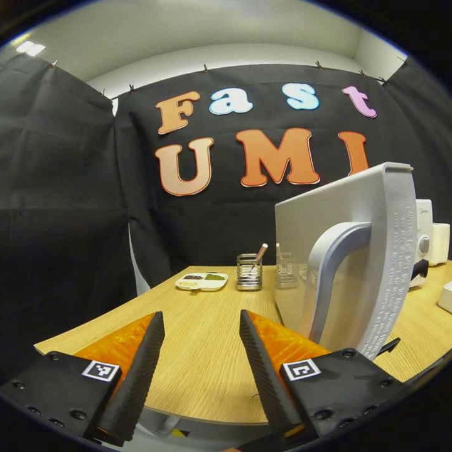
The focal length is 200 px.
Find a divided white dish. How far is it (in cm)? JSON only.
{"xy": [203, 281], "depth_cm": 63.0}
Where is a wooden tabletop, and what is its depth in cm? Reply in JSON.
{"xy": [211, 370], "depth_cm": 20.9}
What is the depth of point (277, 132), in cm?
79.6
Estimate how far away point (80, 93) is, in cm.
75.1
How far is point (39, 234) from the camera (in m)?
0.55
